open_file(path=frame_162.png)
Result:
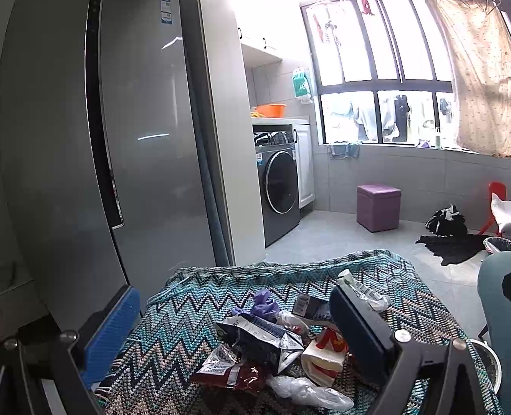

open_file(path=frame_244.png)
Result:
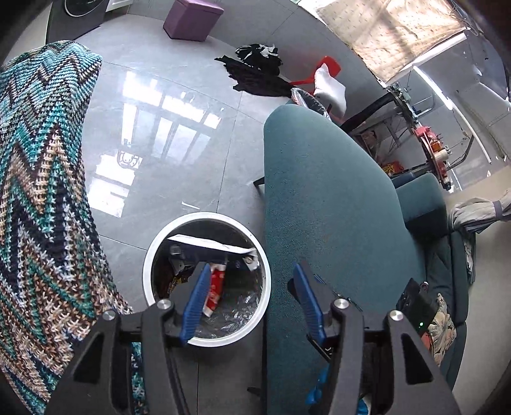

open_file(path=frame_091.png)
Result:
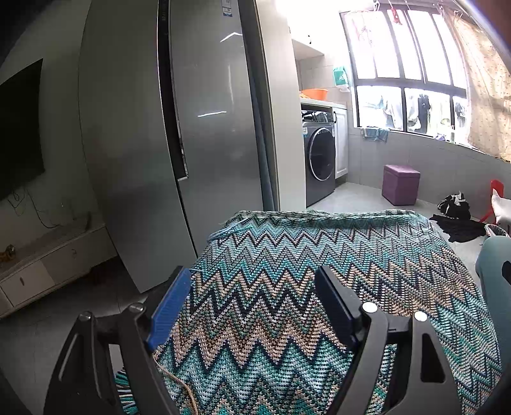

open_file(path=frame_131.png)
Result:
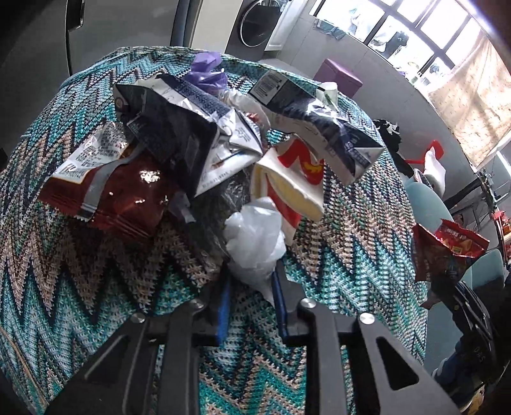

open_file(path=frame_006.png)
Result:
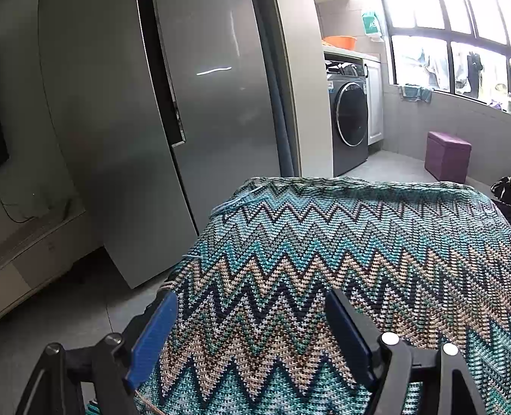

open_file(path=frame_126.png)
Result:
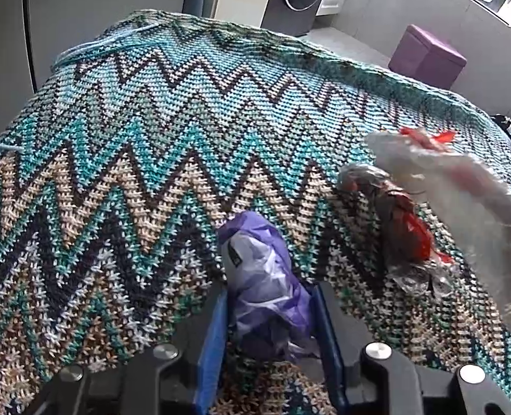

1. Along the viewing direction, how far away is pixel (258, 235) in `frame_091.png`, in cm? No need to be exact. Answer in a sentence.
Along the camera's viewing axis, pixel (258, 235) in `frame_091.png` is 46 centimetres out.
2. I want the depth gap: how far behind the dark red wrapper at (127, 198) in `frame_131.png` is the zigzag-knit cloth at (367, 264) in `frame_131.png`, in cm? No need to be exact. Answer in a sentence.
The additional distance from the camera to the zigzag-knit cloth at (367, 264) in `frame_131.png`, beyond the dark red wrapper at (127, 198) in `frame_131.png`, is 10 centimetres.
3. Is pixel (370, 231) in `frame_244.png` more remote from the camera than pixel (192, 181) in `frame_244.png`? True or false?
false
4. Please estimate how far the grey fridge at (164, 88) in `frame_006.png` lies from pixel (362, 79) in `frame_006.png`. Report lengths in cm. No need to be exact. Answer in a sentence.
The direct distance between the grey fridge at (164, 88) in `frame_006.png` and pixel (362, 79) in `frame_006.png` works out to 152 centimetres.
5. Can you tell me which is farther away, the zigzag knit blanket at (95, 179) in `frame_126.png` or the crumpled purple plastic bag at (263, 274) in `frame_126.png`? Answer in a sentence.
Between the zigzag knit blanket at (95, 179) in `frame_126.png` and the crumpled purple plastic bag at (263, 274) in `frame_126.png`, the more distant from the lens is the zigzag knit blanket.
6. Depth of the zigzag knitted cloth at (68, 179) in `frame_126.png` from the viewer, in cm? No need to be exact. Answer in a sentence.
Looking through the camera, the zigzag knitted cloth at (68, 179) in `frame_126.png` is about 16 centimetres away.
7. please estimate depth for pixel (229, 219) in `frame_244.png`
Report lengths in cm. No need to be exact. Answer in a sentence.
Relative to the camera, pixel (229, 219) in `frame_244.png` sits at a depth of 39 centimetres.
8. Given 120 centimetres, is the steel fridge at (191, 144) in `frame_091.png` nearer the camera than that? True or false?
true
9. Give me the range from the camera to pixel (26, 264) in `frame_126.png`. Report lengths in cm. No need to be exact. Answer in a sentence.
Pixel (26, 264) in `frame_126.png` lies at roughly 13 centimetres from the camera.
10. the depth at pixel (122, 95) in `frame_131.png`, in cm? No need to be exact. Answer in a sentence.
The image puts pixel (122, 95) in `frame_131.png` at a depth of 11 centimetres.
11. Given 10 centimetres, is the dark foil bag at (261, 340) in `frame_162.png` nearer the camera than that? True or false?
false
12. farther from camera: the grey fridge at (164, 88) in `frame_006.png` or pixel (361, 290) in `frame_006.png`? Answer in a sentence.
Comparing how far the grey fridge at (164, 88) in `frame_006.png` and pixel (361, 290) in `frame_006.png` are from the camera, the farther is the grey fridge at (164, 88) in `frame_006.png`.
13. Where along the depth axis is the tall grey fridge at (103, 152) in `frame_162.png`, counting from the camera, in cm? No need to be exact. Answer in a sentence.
The z-distance from the camera to the tall grey fridge at (103, 152) in `frame_162.png` is 76 centimetres.
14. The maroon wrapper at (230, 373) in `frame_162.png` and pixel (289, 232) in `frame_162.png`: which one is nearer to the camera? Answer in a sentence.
Depth-wise, of the maroon wrapper at (230, 373) in `frame_162.png` and pixel (289, 232) in `frame_162.png`, the nearer is the maroon wrapper at (230, 373) in `frame_162.png`.
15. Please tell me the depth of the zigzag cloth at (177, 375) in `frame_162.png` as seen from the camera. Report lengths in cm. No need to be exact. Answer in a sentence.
The zigzag cloth at (177, 375) in `frame_162.png` sits 27 centimetres from the camera.
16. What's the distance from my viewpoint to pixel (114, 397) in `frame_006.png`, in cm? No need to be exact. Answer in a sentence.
Judging by eye, pixel (114, 397) in `frame_006.png` is 4 centimetres from the camera.
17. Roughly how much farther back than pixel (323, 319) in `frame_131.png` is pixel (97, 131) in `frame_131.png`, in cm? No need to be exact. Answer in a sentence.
Depth-wise, pixel (97, 131) in `frame_131.png` exceeds pixel (323, 319) in `frame_131.png` by 7 centimetres.
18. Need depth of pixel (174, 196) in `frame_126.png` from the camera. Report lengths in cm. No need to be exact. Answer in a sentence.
The image puts pixel (174, 196) in `frame_126.png` at a depth of 18 centimetres.
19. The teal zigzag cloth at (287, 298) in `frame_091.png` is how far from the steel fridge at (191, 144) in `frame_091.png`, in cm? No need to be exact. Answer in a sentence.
Going straight from the steel fridge at (191, 144) in `frame_091.png` to the teal zigzag cloth at (287, 298) in `frame_091.png` covers 81 centimetres.
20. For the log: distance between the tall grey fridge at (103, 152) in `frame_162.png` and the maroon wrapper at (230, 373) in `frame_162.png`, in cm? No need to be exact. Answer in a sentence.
The direct distance between the tall grey fridge at (103, 152) in `frame_162.png` and the maroon wrapper at (230, 373) in `frame_162.png` works out to 87 centimetres.
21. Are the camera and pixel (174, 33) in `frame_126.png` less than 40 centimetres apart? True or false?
true
